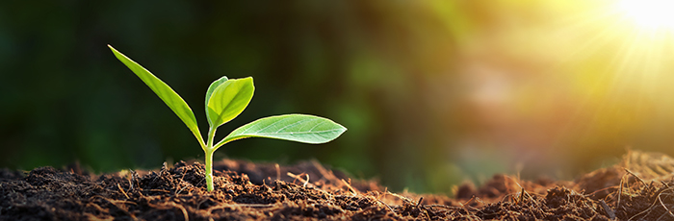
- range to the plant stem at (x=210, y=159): 6.1 inches
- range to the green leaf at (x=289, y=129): 6.1 inches
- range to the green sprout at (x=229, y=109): 6.1 inches
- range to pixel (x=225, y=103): 6.0 inches
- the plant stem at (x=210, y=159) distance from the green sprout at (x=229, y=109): 0.7 inches
